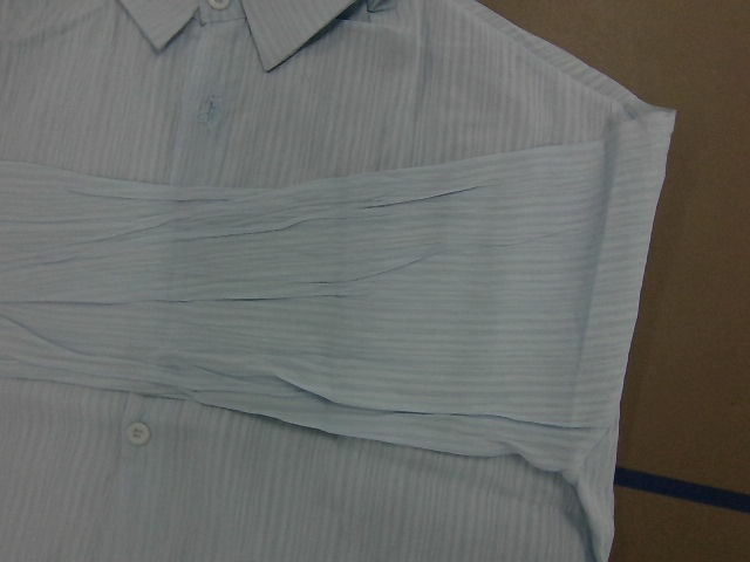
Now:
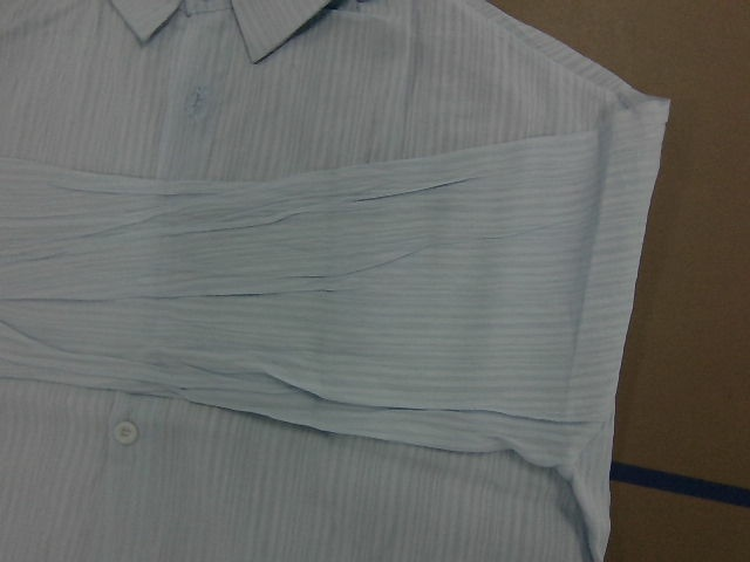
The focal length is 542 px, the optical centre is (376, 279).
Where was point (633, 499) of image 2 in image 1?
[637, 504]
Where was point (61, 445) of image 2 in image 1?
[75, 445]
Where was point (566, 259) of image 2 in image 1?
[572, 266]
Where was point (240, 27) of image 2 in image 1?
[253, 36]
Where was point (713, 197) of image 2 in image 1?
[717, 206]
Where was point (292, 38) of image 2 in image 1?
[304, 47]
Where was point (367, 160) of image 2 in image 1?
[376, 168]
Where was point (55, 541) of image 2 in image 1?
[68, 539]
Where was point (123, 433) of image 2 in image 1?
[135, 434]
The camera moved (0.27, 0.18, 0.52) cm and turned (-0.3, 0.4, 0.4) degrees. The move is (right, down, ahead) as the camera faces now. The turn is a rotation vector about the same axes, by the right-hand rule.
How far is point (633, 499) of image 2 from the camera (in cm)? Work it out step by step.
Match in image 1: (637, 504)
Lens distortion: small
Without the rotation = (637, 504) rotated by (0.3, -0.4, -0.4) degrees = (633, 498)
Parallax in y = 498 - 499 = -1 px, too small to triangulate
Depth by eye: about 29.1 cm
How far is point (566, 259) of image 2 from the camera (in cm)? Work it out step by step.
Match in image 1: (572, 266)
Lens distortion: small
Without the rotation = (572, 266) rotated by (0.3, -0.4, -0.4) degrees = (568, 262)
Parallax in y = 262 - 259 = 3 px, too small to triangulate
Depth by eye: about 29.8 cm
